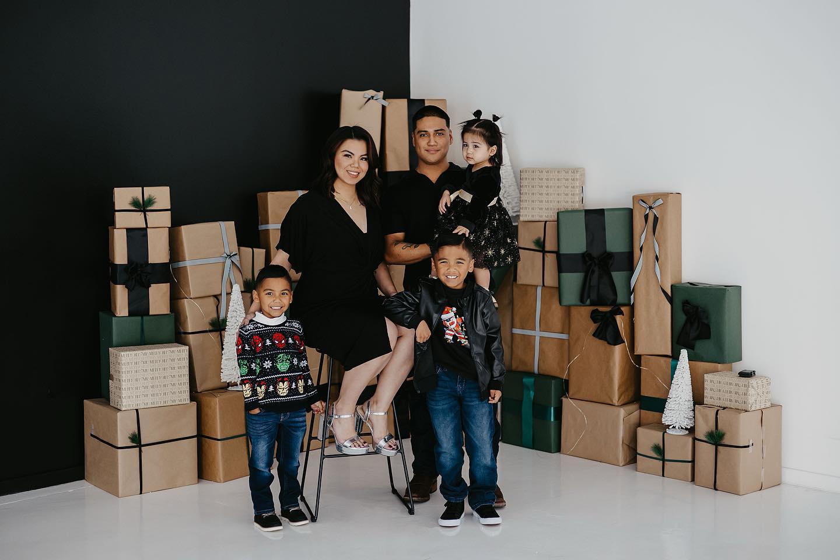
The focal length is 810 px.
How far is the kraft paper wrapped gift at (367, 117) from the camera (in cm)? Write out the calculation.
Opposite edges: (379, 92), (379, 153)
Actual size ≈ 32.7 cm
Size in the image = 153 - 92 = 61 px
Distance = focal length × actual size / size in the image = 810 × 32.7 / 61 = 434.2 cm
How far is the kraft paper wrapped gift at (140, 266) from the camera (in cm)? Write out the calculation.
Opposite edges: (139, 227), (139, 315)
Actual size ≈ 37.5 cm
Size in the image = 315 - 227 = 88 px
Distance = focal length × actual size / size in the image = 810 × 37.5 / 88 = 345.2 cm
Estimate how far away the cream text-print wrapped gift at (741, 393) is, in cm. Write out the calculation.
Opposite edges: (703, 386), (771, 395)
Actual size ≈ 28.2 cm
Size in the image = √((771 - 703)² + (395 - 386)²) = 69 px
Distance = focal length × actual size / size in the image = 810 × 28.2 / 69 = 331.0 cm
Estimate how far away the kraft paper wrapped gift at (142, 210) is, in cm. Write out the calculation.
Opposite edges: (113, 207), (170, 207)
Actual size ≈ 24.3 cm
Size in the image = 170 - 113 = 57 px
Distance = focal length × actual size / size in the image = 810 × 24.3 / 57 = 345.3 cm
